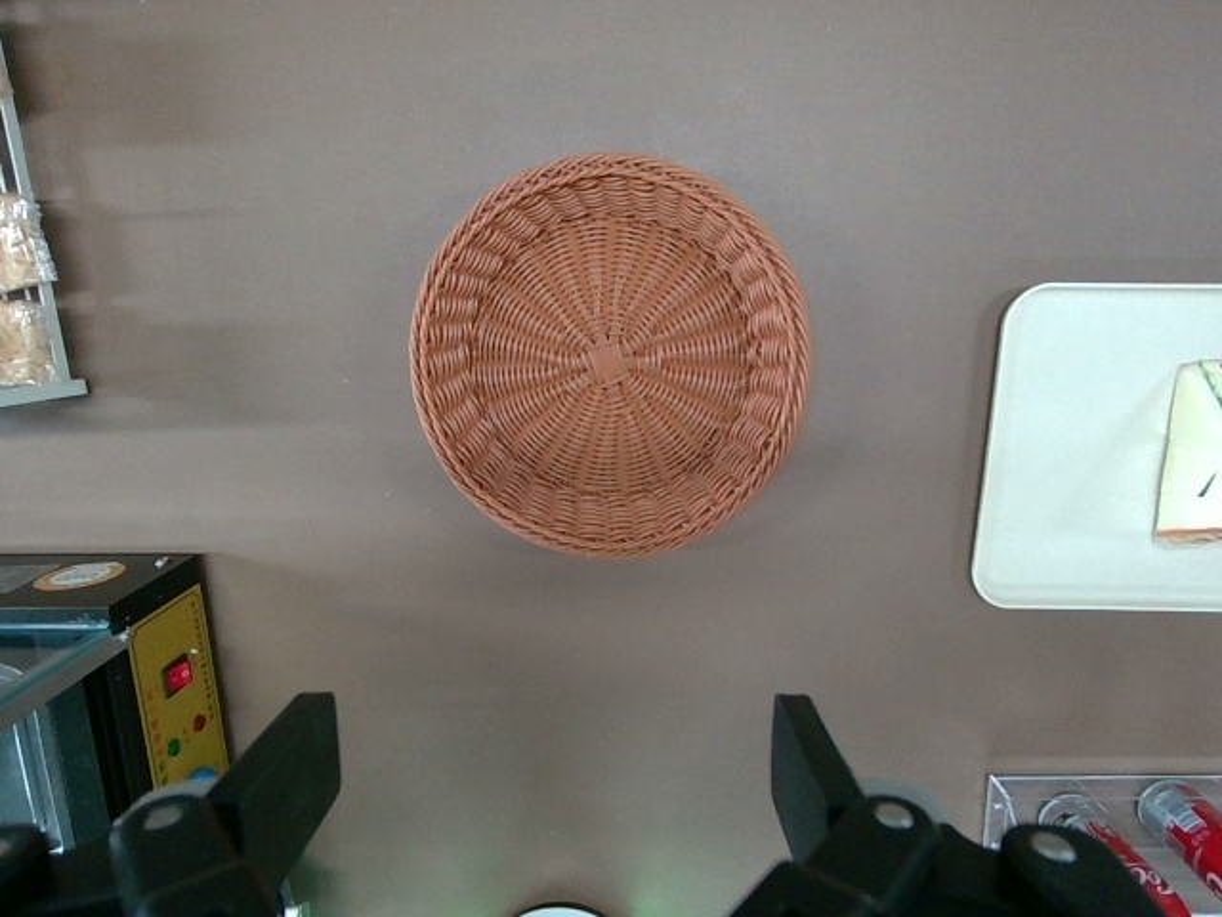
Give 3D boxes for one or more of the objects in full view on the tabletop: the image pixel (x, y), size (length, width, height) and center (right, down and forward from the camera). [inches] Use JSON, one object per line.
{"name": "round wicker basket", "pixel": [611, 356], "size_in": [11.2, 11.1, 2.2], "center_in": [-0.1, -2.8, 22.3]}

